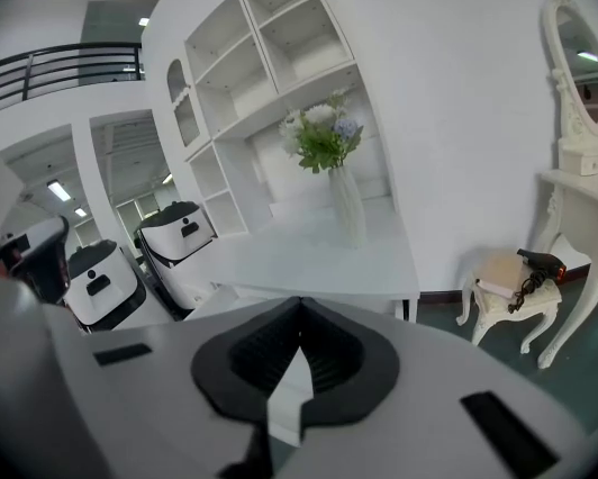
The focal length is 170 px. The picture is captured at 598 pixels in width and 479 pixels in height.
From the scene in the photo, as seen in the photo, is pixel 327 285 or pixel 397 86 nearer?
pixel 327 285

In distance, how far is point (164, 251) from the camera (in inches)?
44.53

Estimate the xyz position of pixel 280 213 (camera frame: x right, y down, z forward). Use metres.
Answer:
(-0.114, -0.160, 1.015)

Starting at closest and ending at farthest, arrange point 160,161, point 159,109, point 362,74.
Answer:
point 362,74, point 159,109, point 160,161

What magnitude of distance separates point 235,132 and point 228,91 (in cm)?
35.1

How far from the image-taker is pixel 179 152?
132.0cm

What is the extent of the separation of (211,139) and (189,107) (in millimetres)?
246

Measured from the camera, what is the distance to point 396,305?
0.984 feet

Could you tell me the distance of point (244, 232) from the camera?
35.58 inches

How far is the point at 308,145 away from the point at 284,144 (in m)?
0.049

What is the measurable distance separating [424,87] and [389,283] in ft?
2.483

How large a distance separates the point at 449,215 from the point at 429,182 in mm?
191

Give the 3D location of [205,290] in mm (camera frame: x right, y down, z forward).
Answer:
(-375, 213, 631)

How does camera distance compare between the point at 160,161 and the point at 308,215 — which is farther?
the point at 160,161

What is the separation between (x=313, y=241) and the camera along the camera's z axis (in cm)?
55.4

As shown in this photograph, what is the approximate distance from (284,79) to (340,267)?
70.5cm

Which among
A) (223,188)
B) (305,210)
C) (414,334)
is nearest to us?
(414,334)

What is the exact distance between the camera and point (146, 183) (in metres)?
4.546

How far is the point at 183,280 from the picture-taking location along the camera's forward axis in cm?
71.5

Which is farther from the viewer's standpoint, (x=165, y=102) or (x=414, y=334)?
(x=165, y=102)

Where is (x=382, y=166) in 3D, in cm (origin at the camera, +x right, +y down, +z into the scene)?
(38.2, -32.2, 67.4)

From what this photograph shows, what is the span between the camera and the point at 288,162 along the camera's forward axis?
2.916 feet

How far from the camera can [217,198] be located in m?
0.991
